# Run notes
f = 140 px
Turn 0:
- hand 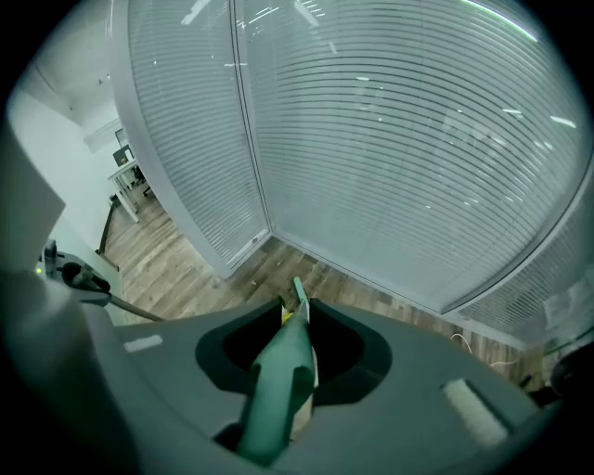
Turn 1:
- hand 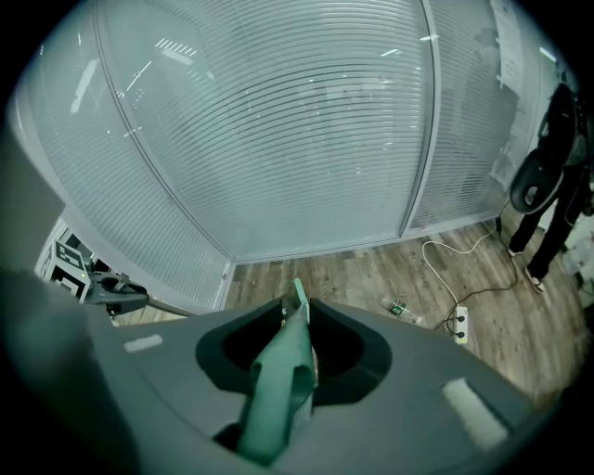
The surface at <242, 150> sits 49.1 centimeters from the camera.
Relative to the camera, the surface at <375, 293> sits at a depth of 68.0 centimeters.
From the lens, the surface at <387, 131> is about 41.5 centimeters away.
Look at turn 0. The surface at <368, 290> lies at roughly 72.0 centimeters from the camera.
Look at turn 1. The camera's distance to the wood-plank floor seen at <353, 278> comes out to 77.7 centimeters.
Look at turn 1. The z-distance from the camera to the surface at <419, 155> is 46.3 centimeters.
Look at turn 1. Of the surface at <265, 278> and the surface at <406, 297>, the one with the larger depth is the surface at <265, 278>.
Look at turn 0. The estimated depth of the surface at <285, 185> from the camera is 67.8 centimeters.
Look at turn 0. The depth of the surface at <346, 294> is 71.8 centimeters.
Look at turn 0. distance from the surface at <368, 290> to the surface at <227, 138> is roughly 104.1 centimeters
